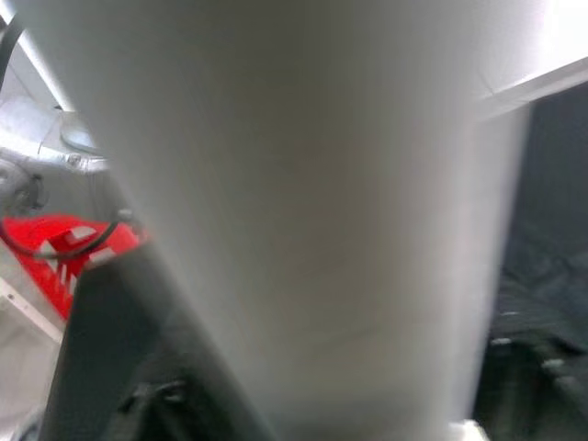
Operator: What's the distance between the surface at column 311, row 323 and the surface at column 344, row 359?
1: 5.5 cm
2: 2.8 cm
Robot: 2
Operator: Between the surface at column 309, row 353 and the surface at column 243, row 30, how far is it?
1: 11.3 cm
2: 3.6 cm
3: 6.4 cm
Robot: 3
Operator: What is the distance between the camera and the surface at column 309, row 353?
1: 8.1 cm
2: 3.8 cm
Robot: 1
